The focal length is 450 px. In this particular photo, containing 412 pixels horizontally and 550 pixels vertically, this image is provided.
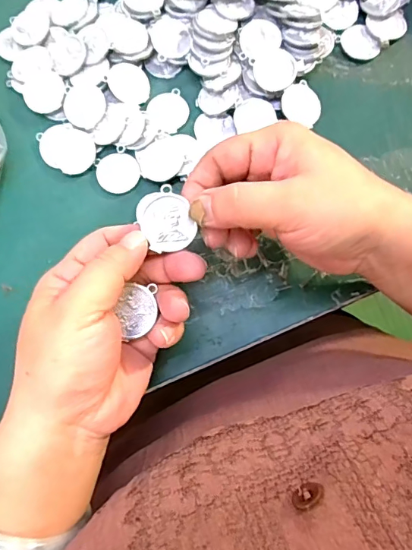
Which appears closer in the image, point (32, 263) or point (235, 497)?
point (235, 497)

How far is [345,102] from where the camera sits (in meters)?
0.323

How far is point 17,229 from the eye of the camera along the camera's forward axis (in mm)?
306

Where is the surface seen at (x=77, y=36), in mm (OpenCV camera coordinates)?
(-91, -168, 328)

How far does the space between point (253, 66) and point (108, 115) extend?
107 millimetres

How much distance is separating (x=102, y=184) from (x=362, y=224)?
0.180 meters

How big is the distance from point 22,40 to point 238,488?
0.340 m

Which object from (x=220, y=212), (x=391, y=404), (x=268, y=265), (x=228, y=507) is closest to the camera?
(x=228, y=507)

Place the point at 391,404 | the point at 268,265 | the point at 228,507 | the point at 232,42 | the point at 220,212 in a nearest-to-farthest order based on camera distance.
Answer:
the point at 228,507, the point at 391,404, the point at 220,212, the point at 268,265, the point at 232,42

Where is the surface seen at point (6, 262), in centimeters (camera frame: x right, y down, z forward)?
(-13.2, -0.8, 29.9)

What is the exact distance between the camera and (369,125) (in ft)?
1.046

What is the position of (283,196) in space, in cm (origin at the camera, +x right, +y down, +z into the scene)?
(3.6, -3.6, 21.1)

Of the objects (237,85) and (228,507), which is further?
(237,85)

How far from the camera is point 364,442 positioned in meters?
0.182

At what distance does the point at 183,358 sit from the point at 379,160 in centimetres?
19.1

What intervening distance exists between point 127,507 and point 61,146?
0.237 meters

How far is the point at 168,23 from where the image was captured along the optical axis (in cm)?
33.2

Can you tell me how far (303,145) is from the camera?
219 mm

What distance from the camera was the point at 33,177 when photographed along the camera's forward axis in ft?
1.038

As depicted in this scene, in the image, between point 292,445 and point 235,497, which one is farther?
point 292,445

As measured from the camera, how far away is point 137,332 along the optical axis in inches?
9.47

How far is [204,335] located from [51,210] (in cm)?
13.6

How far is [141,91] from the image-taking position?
0.328 m
